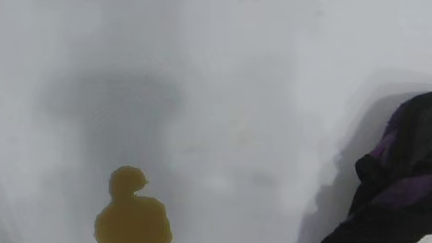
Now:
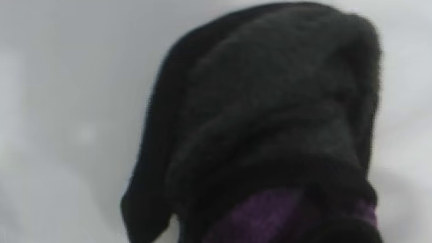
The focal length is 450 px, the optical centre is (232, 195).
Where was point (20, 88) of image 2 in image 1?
[66, 128]
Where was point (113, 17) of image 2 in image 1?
[113, 95]
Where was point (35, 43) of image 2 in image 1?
[75, 107]
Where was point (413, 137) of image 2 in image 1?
[247, 145]
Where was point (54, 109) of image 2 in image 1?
[82, 138]
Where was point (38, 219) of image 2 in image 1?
[68, 193]
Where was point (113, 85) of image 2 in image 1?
[110, 126]
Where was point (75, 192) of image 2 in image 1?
[88, 178]
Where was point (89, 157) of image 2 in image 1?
[96, 160]
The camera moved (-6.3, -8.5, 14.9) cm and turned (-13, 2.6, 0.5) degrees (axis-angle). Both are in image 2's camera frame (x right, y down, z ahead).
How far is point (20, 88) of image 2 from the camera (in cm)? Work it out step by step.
In image 1: (66, 128)
Lens distortion: small
With the camera's turn undone = (66, 128) rotated by (13, -2.6, -0.5) degrees = (30, 17)
Disparity in y = 17 - 88 = -71 px
Pixels from centre = 17 - 195 = -178 px
Depth = (focal length * move down - pixels from centre * move ahead) / disparity = (450 * (-8.5) - (-178) * 14.9) / (-71) = (-3825 - (-2652.2)) / (-71) = -1172.8 / (-71) = 16.5 cm
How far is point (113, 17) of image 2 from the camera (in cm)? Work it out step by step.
In image 1: (113, 95)
Lens distortion: small
With the camera's turn undone = (113, 95) rotated by (13, -2.6, -0.5) degrees = (79, -21)
Disparity in y = -21 - 17 = -38 px
Pixels from centre = -21 - 195 = -216 px
Depth = (focal length * move down - pixels from centre * move ahead) / disparity = (450 * (-8.5) - (-216) * 14.9) / (-38) = (-3825 - (-3218.4)) / (-38) = -606.6 / (-38) = 16.0 cm
